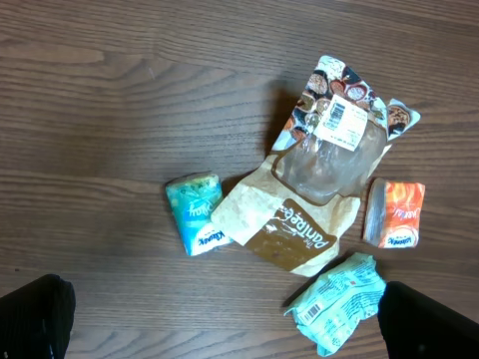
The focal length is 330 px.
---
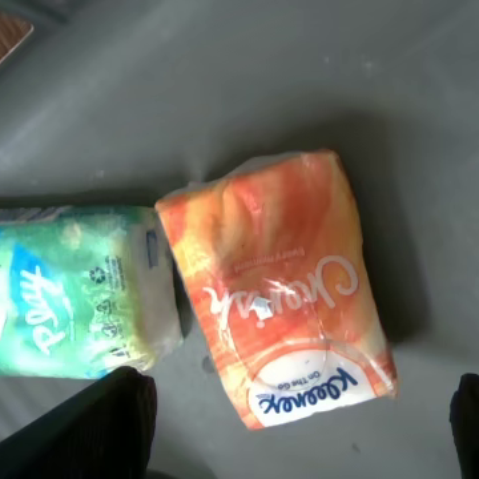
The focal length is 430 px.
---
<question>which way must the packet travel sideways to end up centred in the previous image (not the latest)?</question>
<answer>Left.</answer>
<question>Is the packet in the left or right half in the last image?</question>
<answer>Left.</answer>
